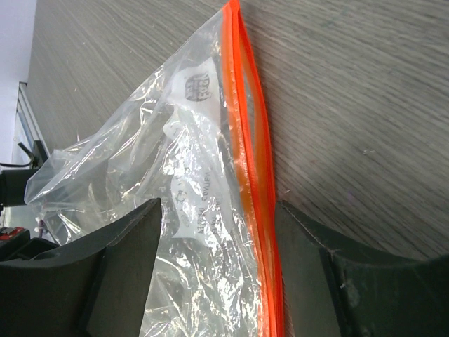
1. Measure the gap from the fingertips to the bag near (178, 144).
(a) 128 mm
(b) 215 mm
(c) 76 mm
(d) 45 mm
(c)
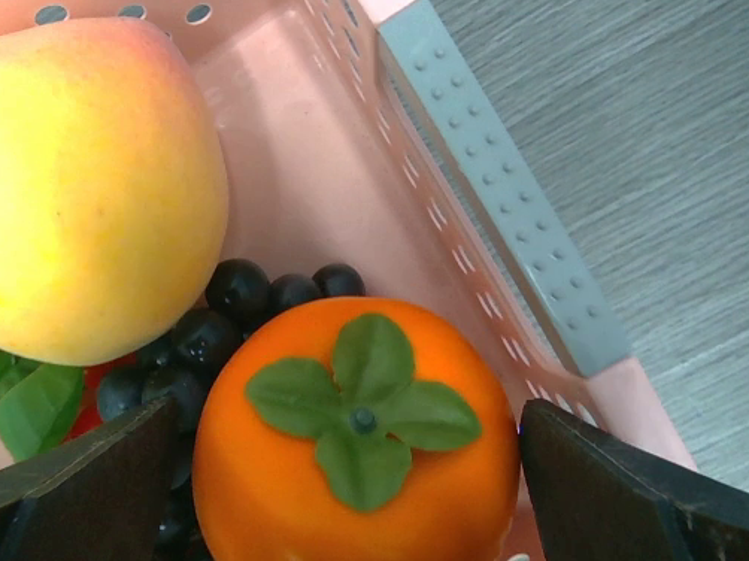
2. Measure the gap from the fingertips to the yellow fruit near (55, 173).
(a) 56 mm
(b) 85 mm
(b)
